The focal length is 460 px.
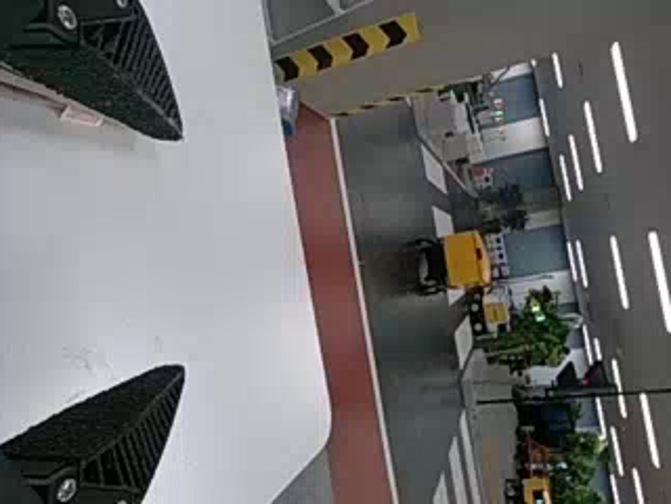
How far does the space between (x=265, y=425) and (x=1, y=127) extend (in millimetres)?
313

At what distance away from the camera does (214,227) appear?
16.36 inches

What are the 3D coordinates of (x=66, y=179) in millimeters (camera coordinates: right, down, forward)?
(-164, -44, 287)

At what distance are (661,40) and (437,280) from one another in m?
3.206

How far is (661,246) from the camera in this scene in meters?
5.288

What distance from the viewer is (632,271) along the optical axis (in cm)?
687.1

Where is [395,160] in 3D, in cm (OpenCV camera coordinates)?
(66.8, -101.0, 500.8)

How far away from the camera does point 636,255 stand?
6.525 meters

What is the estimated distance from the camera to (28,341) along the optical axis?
0.825 ft

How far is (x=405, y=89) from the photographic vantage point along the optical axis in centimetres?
274.8

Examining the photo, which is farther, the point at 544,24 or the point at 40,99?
the point at 544,24

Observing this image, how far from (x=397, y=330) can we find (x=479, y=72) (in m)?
2.173

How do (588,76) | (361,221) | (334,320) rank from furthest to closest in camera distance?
(588,76) > (361,221) > (334,320)

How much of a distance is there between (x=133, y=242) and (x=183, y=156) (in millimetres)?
98

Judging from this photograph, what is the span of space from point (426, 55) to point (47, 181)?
2.380m

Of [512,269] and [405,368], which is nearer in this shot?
[405,368]

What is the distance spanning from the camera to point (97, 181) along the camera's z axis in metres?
0.309

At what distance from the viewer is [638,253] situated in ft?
20.750

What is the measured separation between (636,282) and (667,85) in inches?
142.04

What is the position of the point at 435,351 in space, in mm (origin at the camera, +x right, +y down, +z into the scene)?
(1169, 1163, 5259)

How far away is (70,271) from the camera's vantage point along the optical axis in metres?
0.280

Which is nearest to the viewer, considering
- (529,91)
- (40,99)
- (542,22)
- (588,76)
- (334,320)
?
(40,99)

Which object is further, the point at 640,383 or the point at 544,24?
the point at 640,383
